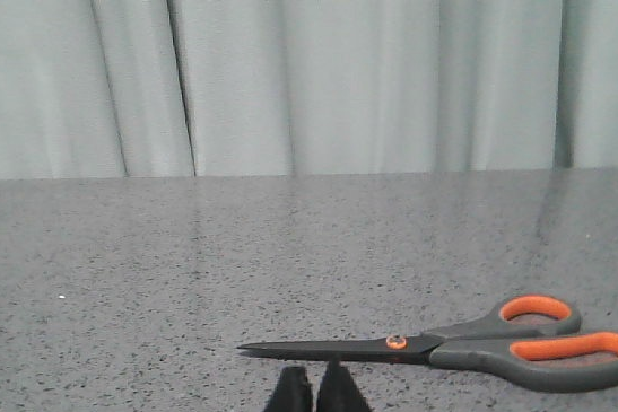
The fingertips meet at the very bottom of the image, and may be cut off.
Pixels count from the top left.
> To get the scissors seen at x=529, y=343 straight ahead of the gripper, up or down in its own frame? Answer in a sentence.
To aim directly at the scissors seen at x=529, y=343, the end effector must shift, in its own frame, down.
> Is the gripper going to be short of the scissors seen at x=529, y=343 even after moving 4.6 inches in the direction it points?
yes
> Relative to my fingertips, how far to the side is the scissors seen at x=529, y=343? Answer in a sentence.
The lateral offset of the scissors seen at x=529, y=343 from the gripper fingertips is 111 millimeters to the right.
